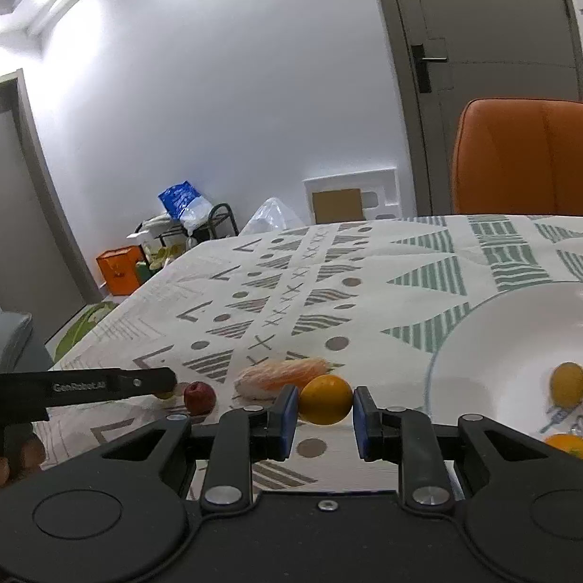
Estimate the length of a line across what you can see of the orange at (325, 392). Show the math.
Actual size ~ 1.9 cm
Edge pixels: (325, 374), (325, 425)
Apparent size = 425 - 374 = 51 px
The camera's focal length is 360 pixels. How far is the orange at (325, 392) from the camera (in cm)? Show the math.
Distance from the camera = focal length * actual size / apparent size = 360 * 1.9 / 51 = 13.4 cm
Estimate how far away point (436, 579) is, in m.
0.037
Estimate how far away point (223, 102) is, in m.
1.527
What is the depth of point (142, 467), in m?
0.060
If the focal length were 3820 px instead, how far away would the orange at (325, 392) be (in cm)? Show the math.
Distance from the camera = focal length * actual size / apparent size = 3820 * 1.9 / 51 = 142.3 cm
